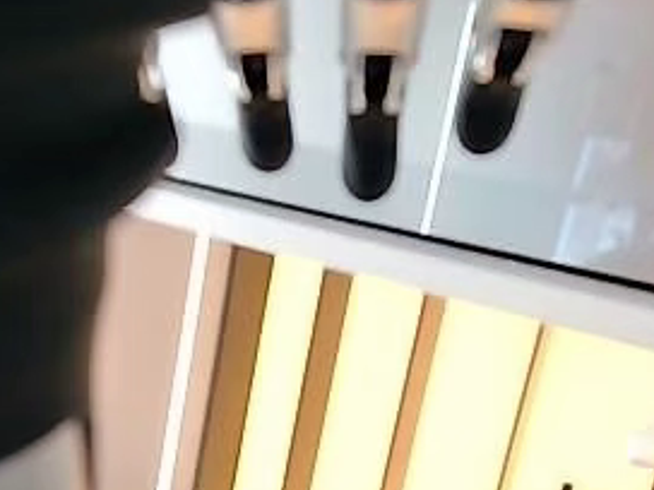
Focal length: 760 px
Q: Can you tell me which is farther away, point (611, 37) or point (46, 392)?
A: Point (611, 37).
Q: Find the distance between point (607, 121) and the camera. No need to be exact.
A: 37cm.
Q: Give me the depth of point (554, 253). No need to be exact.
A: 38cm.
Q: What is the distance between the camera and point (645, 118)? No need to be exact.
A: 36cm.
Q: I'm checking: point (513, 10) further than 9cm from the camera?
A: Yes.
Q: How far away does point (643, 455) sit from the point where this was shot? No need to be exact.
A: 87cm.
